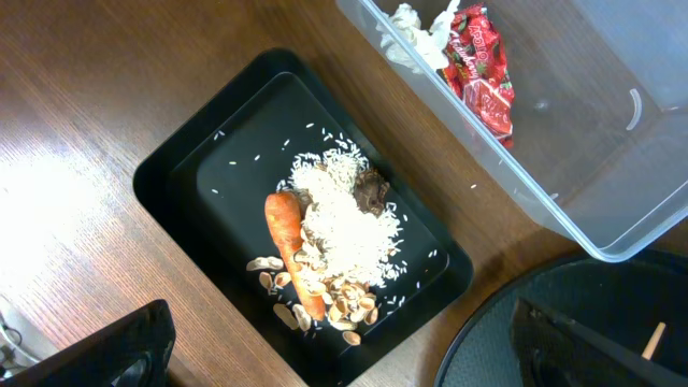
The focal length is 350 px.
Would the tool's pointing direction hit within 1.8 in of the orange carrot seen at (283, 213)? Answer yes or no.
No.
Which way, up or down in its own camera frame, should the end effector shift to point directly at the red wrapper?
Up.
In this image, how far are the gripper's fingertips from the shallow black tray seen at (201, 194), in inches? No need to be exact.
11 in.
Depth reading at the red wrapper, in inches? No need to be exact.
12 in.
Left or right of the gripper: the red wrapper?
Right.
